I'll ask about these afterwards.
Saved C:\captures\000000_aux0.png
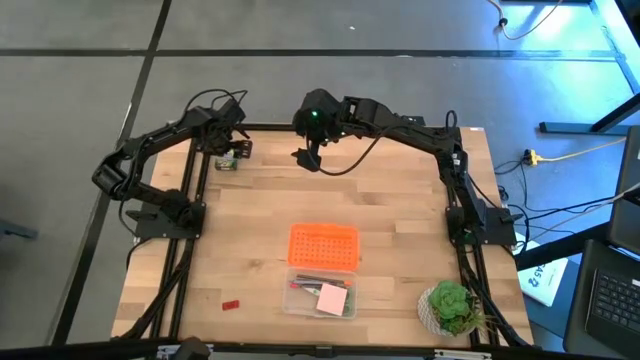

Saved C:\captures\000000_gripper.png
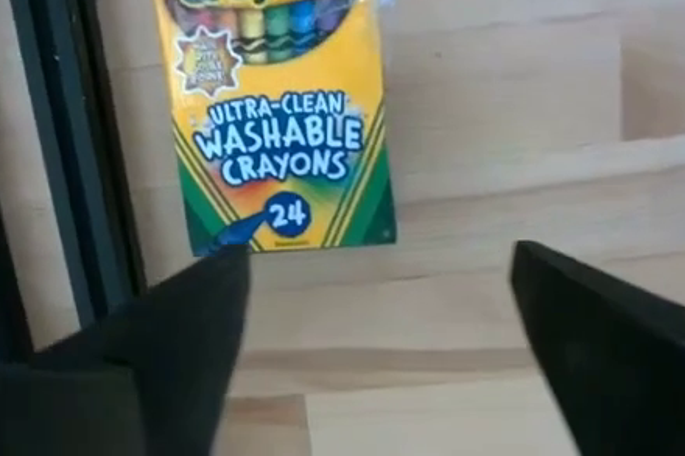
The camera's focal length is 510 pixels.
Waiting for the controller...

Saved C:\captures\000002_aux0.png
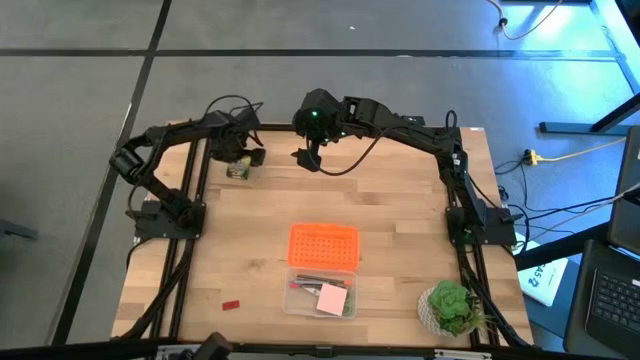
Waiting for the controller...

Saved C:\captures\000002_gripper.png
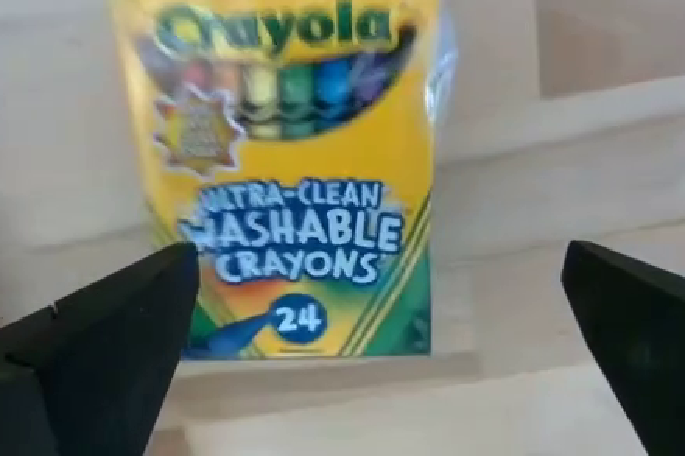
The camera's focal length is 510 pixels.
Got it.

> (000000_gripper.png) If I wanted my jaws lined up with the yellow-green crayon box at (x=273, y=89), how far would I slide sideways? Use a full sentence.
The left-right offset of the yellow-green crayon box at (x=273, y=89) with respect to the end effector is 2.9 cm to the left.
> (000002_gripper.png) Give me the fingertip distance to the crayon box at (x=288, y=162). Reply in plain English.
Distance from the fingertips to the crayon box at (x=288, y=162): 3.2 cm.
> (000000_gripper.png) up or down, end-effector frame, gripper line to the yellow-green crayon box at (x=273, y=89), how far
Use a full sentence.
In the gripper frame, the yellow-green crayon box at (x=273, y=89)'s up/down displacement from the approach line is 2.8 cm up.
